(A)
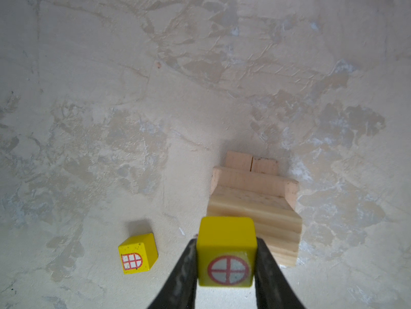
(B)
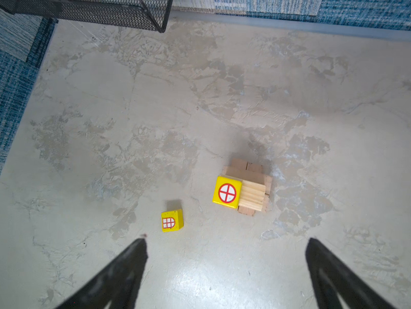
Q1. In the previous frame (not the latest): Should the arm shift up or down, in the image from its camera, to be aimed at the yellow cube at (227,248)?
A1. Up, in the camera frame.

